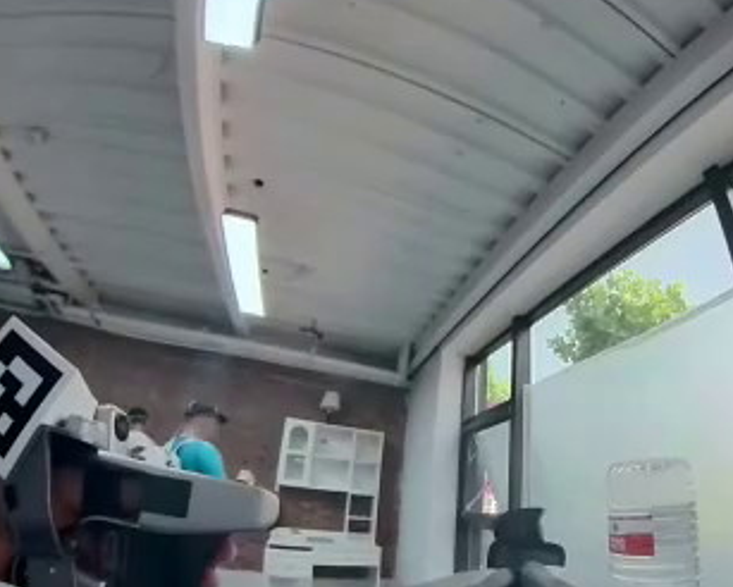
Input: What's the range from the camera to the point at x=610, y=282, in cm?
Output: 187.3 cm.
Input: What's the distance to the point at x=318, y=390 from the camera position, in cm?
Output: 430.9 cm.
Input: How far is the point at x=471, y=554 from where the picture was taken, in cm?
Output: 263.1 cm.
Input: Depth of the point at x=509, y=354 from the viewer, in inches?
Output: 112.4 in.
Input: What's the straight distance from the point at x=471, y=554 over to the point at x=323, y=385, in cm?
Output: 251.8 cm.
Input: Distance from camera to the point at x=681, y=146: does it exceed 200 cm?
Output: No.
